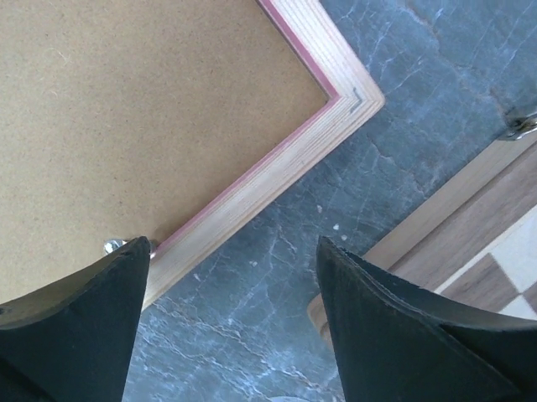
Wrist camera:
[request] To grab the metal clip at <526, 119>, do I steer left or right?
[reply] I'm going with right.
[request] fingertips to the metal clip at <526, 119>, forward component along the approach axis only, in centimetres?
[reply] It's 5.4 centimetres.
